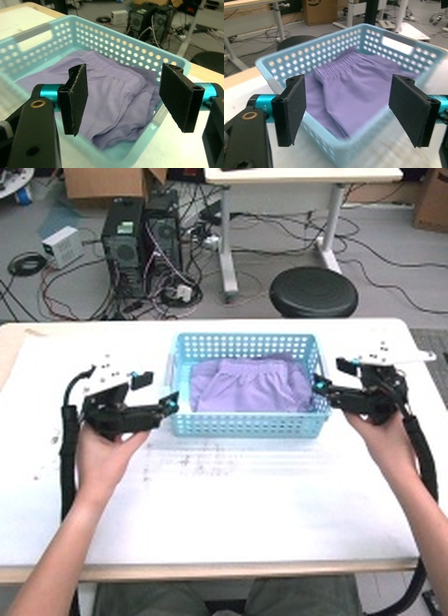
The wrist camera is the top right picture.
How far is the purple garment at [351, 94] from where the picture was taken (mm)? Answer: 290 millimetres or so.
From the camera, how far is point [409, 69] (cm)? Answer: I'd estimate 35.2 centimetres.
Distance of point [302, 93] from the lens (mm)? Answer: Point [302, 93] sits about 96 millimetres away.
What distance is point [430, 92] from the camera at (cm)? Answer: Approximately 32.7 centimetres.
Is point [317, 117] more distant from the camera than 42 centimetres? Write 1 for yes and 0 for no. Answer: 0
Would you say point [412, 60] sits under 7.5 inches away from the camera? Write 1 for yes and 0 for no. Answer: 0
